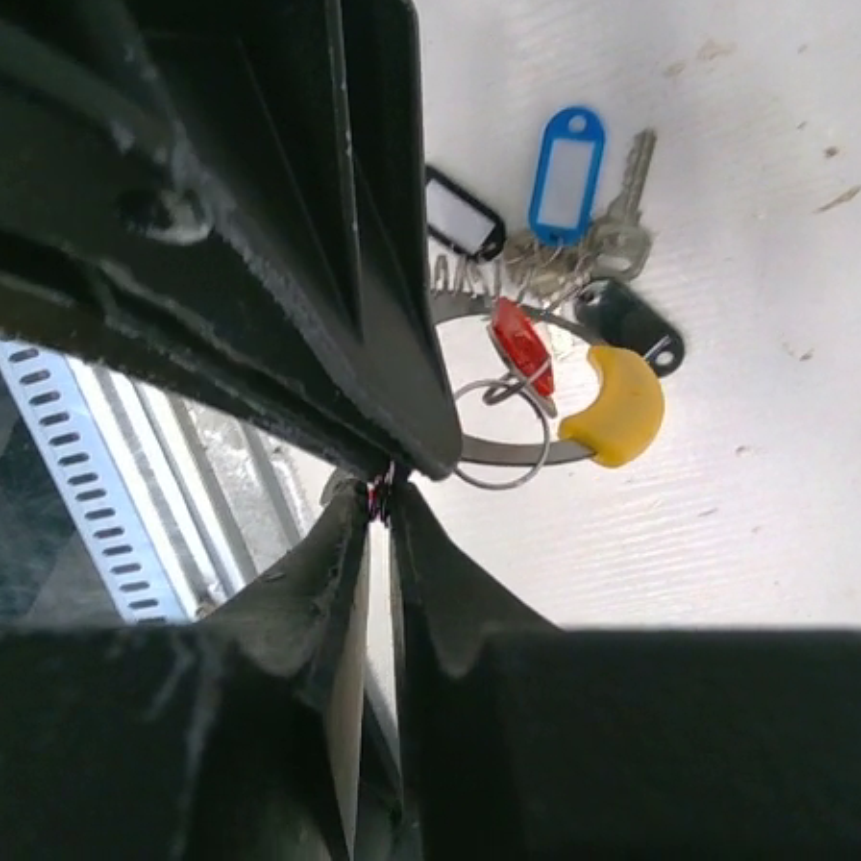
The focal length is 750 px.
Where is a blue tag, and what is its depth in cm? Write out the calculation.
Position in the image: (573, 139)
Endpoints: (554, 247), (579, 107)
Span in the image = sqrt((579 - 554)**2 + (247 - 107)**2) = 142 px
True span ~ 4.9 cm
Depth = focal length * true span / span in the image = 750 * 4.9 / 142 = 25.9 cm
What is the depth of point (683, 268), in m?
0.28
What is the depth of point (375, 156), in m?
0.12
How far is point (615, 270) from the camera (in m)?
0.28
